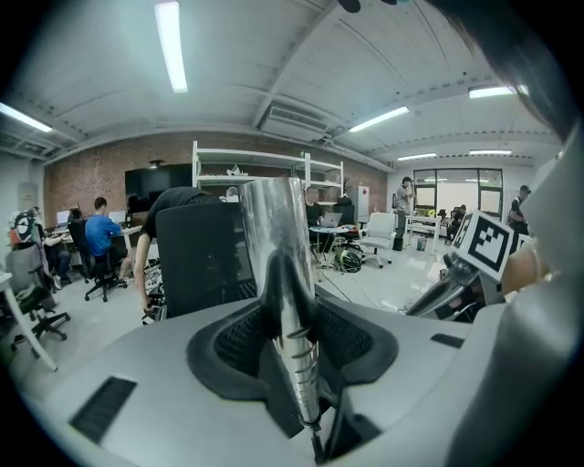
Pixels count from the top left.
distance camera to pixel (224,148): 2.49m
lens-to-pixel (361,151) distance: 4.41m
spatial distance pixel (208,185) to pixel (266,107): 1.85m
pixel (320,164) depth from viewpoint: 2.91m
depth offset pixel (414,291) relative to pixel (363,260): -1.02m
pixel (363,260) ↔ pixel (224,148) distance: 3.59m
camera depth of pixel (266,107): 2.02m
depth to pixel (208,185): 2.39m
